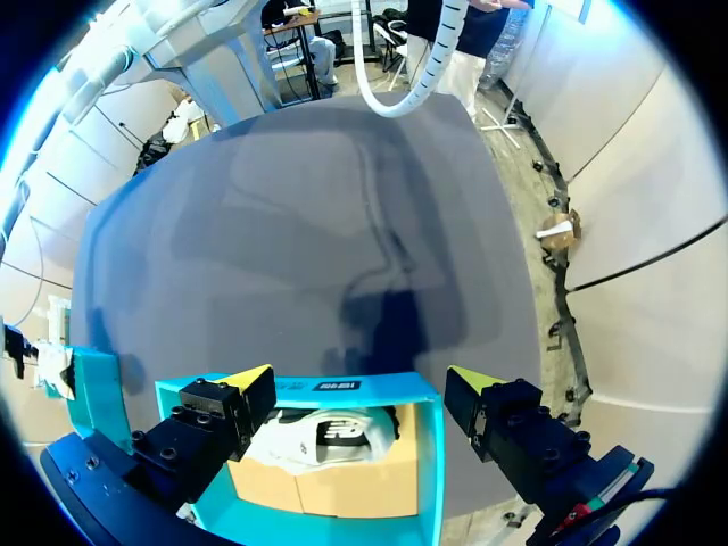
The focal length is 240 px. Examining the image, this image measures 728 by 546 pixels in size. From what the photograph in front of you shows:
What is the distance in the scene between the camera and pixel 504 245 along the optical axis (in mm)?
379

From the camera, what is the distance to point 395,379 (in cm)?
29.7

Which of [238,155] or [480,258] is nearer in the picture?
[480,258]

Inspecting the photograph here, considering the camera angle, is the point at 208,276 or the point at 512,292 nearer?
the point at 512,292

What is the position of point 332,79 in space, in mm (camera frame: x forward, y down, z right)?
(1475, -1658, -241)

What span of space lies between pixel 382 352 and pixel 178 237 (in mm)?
512

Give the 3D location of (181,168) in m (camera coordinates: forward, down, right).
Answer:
(0.494, -0.317, -0.520)

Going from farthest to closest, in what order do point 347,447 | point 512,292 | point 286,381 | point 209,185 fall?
point 209,185, point 512,292, point 286,381, point 347,447

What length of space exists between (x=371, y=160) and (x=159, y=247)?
0.541m

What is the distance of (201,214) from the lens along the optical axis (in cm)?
44.2

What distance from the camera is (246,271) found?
1.310ft

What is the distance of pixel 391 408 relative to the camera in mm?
325

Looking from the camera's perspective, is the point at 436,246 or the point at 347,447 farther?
the point at 436,246

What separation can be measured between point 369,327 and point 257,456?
0.842 ft

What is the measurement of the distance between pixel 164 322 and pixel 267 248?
30.5cm

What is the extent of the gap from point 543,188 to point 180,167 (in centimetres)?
196.0

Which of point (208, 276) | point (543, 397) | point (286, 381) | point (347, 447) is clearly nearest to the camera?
point (347, 447)

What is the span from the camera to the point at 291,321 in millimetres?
373

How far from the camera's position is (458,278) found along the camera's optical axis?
371mm

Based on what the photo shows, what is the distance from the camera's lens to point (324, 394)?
24.2 centimetres

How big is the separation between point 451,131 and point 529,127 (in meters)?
1.758

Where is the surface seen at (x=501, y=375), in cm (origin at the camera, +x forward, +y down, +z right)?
(32.8, 16.1, 23.1)

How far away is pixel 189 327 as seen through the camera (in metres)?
0.383
